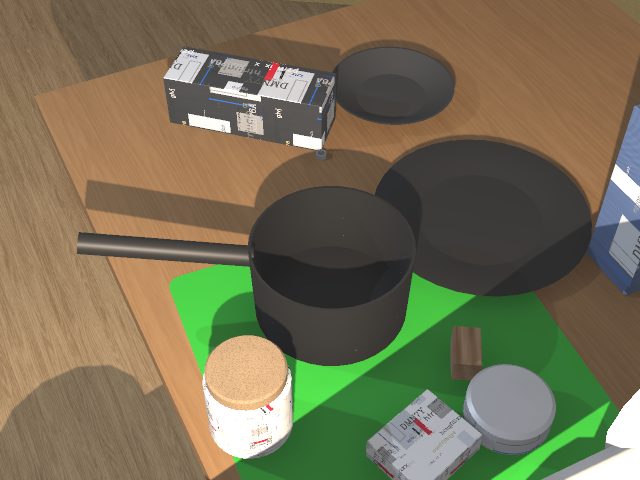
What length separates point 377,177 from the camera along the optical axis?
113.3 centimetres

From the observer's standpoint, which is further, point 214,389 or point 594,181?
point 594,181

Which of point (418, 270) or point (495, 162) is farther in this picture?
point (495, 162)

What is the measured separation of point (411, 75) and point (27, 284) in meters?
0.994

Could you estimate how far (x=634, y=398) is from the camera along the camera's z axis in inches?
18.38

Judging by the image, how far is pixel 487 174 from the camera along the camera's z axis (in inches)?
44.45

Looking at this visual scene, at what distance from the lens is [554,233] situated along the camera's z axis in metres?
1.058

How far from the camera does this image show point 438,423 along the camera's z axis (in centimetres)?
86.6

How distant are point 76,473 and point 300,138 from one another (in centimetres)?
78.7

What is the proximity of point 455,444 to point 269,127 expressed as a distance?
0.490m

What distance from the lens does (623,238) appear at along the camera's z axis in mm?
975

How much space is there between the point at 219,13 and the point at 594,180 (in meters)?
1.612

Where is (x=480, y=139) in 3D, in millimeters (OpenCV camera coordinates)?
(206, -129, 1181)

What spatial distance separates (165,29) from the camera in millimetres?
2466

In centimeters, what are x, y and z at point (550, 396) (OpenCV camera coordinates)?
(22.0, 15.0, 87.9)

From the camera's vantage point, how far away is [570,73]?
1274 mm

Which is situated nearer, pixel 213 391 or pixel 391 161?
pixel 213 391
